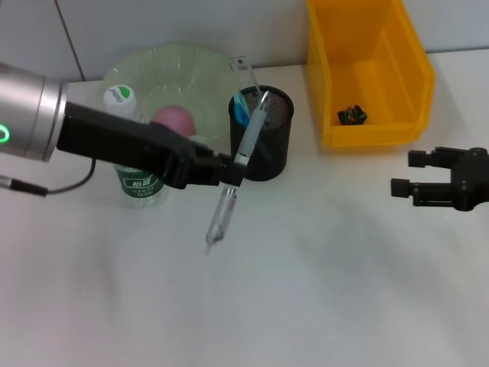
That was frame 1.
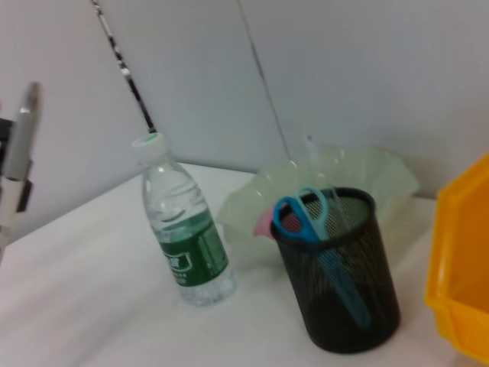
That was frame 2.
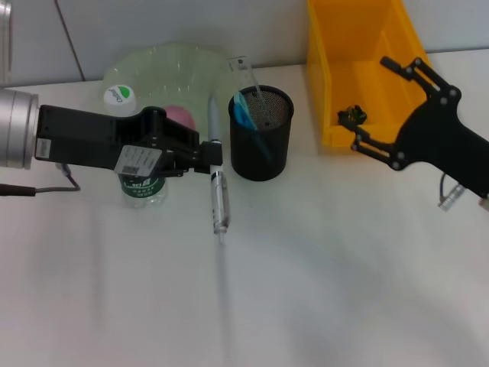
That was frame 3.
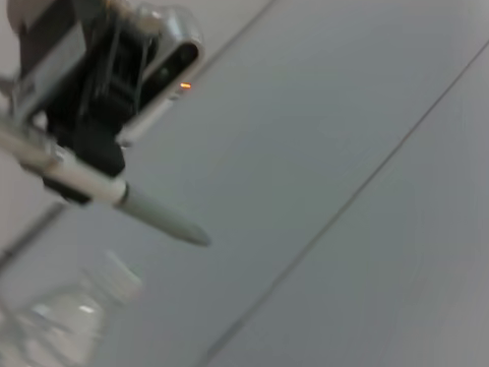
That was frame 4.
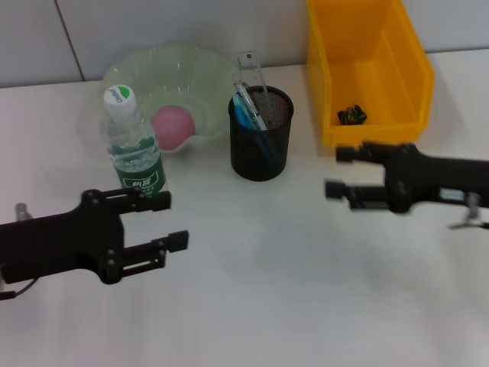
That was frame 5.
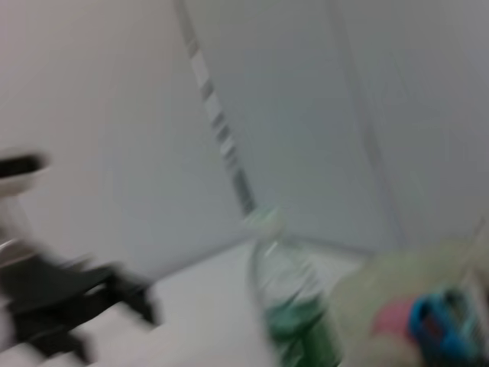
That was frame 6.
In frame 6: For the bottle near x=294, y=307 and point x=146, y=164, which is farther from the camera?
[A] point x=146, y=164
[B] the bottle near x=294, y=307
[A]
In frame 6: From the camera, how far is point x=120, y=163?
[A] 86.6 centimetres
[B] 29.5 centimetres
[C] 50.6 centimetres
[A]
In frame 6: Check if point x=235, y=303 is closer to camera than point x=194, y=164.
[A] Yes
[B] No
[A]
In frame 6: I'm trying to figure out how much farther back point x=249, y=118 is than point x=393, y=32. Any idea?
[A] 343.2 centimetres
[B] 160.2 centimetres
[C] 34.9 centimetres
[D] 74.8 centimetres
[C]
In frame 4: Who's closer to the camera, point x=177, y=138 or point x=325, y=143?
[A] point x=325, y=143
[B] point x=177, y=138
[A]
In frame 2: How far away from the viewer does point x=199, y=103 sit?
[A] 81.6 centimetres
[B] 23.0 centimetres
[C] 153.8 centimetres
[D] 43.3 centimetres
[A]
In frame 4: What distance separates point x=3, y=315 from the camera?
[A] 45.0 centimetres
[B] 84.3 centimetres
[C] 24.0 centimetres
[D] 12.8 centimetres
[B]
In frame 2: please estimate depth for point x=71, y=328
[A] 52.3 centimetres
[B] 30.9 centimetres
[A]
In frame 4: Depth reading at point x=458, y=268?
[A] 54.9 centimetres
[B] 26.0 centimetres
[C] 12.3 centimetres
[A]
